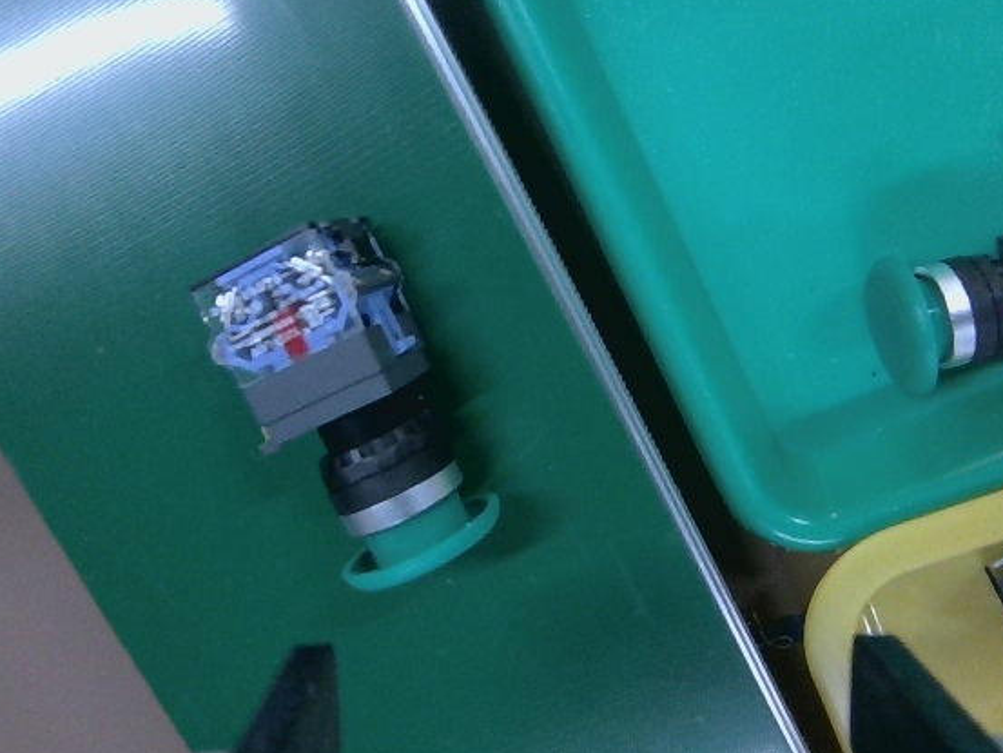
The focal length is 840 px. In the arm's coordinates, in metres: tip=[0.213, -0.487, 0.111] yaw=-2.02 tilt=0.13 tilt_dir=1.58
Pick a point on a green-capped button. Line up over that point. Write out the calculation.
Green-capped button: at (341, 430)
Going straight down, the gripper lands at: (596, 561)
Gap right in the image ≈ -0.053 m
Gap up in the image ≈ 0.039 m
Image right, in the arm's axes = (cos(yaw), sin(yaw)) = (cos(-2.02), sin(-2.02)) = (-0.434, -0.901)
Image up, in the arm's axes = (-sin(yaw), cos(yaw)) = (0.901, -0.434)
Move = gap right · image right + gap up · image up = -0.053 · (-0.434, -0.901) + 0.039 · (0.901, -0.434) = (0.058, 0.031) m
New position = tip + move = (0.213, -0.487) + (0.058, 0.031) = (0.271, -0.456) m
Length of the move = √(0.058² + 0.031²) = 0.066 m
Lined up already (within 0.02 m)? 0.066 ≥ 0.02, so no
